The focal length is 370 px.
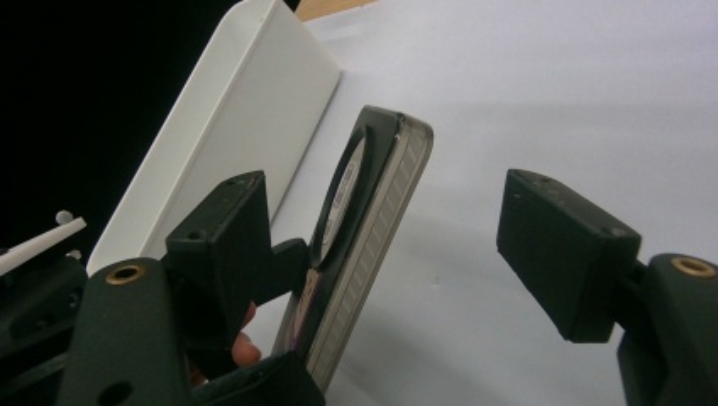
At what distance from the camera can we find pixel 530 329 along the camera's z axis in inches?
6.82

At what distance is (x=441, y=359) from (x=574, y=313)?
13.3 cm

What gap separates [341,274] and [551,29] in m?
0.22

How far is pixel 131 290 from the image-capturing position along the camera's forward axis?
6.6 centimetres

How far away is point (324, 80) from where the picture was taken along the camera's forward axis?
13.58 inches

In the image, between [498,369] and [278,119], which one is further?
[278,119]

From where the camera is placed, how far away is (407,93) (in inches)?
11.64

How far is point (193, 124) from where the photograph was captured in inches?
13.92

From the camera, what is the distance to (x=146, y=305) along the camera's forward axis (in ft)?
0.20

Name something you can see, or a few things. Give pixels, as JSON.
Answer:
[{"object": "case", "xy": [373, 229]}]

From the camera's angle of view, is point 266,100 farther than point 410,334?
Yes

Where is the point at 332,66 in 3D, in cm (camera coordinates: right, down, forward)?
(-2.4, -13.0, 35.1)

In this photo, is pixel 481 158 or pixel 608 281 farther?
pixel 481 158

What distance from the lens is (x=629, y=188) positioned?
0.17 metres

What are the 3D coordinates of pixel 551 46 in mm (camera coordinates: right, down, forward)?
(120, -98, 228)

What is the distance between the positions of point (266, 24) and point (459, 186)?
0.20 meters

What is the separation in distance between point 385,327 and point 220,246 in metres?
0.17

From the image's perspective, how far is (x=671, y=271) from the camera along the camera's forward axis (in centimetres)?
6.5
